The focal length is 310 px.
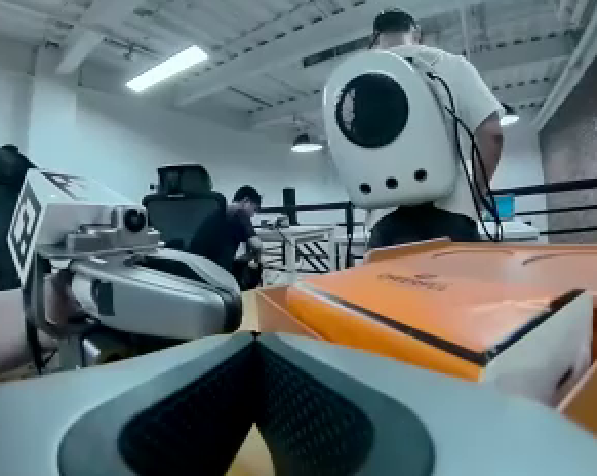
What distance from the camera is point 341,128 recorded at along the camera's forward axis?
0.428 meters

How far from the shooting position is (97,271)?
152mm

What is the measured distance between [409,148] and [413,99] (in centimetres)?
6.9

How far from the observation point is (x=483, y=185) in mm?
615

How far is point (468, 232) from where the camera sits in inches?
26.02

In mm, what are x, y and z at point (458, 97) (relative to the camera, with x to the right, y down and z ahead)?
(424, -350, 713)

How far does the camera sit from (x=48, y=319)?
166 mm

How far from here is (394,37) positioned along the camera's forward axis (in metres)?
0.830

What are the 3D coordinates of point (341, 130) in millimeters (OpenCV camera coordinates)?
(64, -154, 429)

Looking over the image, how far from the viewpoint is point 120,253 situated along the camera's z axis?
0.185m

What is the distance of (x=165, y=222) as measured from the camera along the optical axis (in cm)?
133.0
